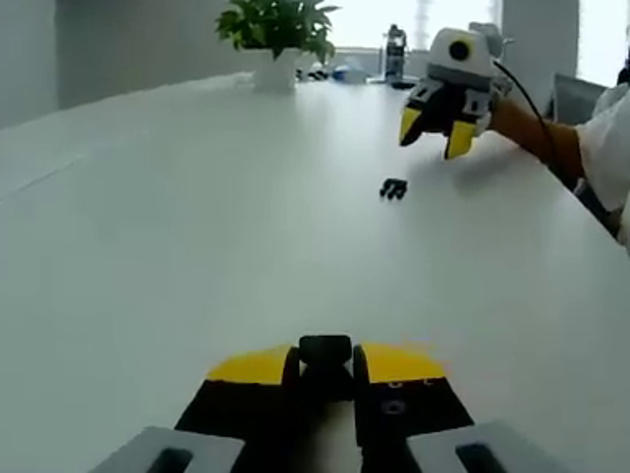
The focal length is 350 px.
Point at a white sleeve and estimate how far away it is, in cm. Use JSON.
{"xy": [614, 154], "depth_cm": 34.4}
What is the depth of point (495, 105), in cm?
39.9
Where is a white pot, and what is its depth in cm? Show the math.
Location: (275, 76)
Opposite edges: (253, 72), (294, 70)
Size in pixels = sqrt((294 - 253)^2 + (72 - 70)^2) = 41 px
Real size: about 12.3 cm
Distance from the camera = focal length * real size / size in pixels = 350 * 12.3 / 41 = 105.0 cm
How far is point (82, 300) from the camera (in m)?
0.153
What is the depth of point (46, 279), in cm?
16.3
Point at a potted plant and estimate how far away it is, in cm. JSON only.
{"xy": [283, 23], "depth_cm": 94.8}
